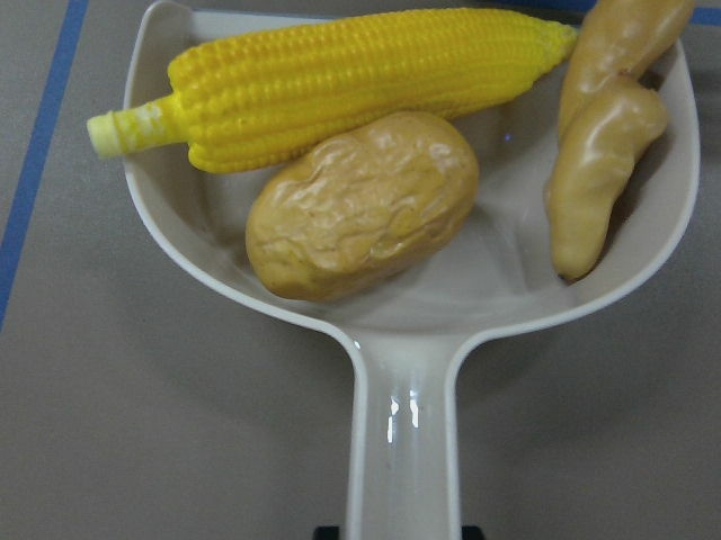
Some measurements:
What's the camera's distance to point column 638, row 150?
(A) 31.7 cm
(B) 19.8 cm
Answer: B
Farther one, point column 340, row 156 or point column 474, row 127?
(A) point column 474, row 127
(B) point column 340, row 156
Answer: A
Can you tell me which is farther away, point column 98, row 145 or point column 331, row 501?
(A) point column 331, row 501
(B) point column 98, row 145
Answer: A
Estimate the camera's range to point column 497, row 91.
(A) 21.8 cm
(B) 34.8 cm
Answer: A
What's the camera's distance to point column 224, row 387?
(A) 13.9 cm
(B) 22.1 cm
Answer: B
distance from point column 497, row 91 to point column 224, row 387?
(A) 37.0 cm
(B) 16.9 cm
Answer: B
